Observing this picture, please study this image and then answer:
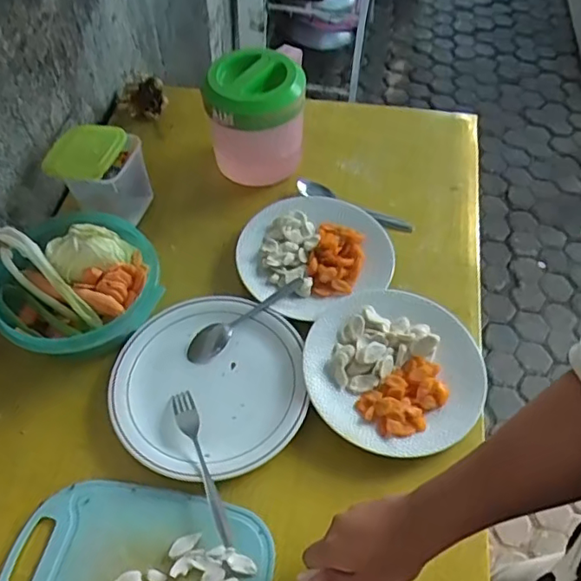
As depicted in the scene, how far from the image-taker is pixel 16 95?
71.1 centimetres

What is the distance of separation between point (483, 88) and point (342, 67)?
0.559 m

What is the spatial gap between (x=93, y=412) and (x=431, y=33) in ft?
7.824

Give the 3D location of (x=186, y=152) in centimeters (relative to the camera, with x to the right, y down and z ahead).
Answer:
(-15.8, -21.1, 87.5)

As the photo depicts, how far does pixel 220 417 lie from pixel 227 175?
37.8 cm

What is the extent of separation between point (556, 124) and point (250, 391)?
1921mm

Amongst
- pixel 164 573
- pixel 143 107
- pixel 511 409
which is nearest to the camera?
pixel 164 573

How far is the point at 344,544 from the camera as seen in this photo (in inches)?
19.14

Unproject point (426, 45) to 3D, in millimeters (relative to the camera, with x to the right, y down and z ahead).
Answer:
(575, -1038, 2434)

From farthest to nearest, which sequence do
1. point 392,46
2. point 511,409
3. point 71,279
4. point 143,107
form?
1. point 392,46
2. point 511,409
3. point 143,107
4. point 71,279

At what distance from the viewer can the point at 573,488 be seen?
42.2 cm

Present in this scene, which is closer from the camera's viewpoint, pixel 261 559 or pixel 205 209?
pixel 261 559

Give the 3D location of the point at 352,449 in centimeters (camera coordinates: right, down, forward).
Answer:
(6.5, 16.6, 60.0)

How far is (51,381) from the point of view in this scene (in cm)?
65.7

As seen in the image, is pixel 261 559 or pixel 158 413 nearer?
pixel 261 559

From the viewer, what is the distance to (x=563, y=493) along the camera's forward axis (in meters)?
0.425

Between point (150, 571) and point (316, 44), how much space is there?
1.986 metres

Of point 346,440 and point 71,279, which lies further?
point 71,279

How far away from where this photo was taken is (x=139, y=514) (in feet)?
1.872

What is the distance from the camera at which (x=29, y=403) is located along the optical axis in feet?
2.121

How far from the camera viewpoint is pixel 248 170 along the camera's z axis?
2.689 ft

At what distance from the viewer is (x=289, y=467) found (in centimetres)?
59.8

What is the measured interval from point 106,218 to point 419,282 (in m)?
0.409
